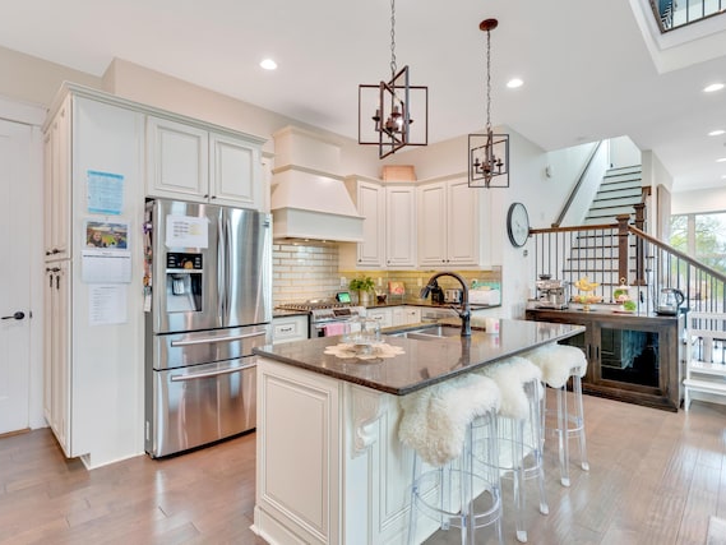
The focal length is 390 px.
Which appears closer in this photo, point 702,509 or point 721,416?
point 702,509

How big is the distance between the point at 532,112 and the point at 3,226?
16.7 ft

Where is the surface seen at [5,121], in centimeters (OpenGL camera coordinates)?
(-281, 118, -304)

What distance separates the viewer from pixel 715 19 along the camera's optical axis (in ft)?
10.6

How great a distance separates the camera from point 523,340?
223cm

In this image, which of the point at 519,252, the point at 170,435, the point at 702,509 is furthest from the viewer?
the point at 519,252

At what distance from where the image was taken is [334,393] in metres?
1.60

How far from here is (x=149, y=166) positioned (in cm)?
283

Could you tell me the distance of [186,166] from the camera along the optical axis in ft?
9.90

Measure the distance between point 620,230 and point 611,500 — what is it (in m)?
3.23

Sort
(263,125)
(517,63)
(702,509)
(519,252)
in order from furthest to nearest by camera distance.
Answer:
(519,252) > (263,125) > (517,63) > (702,509)

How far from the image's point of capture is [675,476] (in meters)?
2.58

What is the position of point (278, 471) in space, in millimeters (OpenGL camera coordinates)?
(-404, -954, -1876)

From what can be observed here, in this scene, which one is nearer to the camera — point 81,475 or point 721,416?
point 81,475

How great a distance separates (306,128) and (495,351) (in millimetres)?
3616

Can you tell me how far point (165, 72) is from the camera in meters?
3.40

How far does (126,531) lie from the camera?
1.98 metres

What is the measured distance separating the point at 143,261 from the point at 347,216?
2217mm

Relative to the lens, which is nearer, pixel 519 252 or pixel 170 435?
pixel 170 435

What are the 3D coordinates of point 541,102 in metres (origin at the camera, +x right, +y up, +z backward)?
(1.85, 1.76, -4.11)

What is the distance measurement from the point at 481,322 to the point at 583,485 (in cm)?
116

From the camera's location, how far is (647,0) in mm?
2985

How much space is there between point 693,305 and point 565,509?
533 centimetres
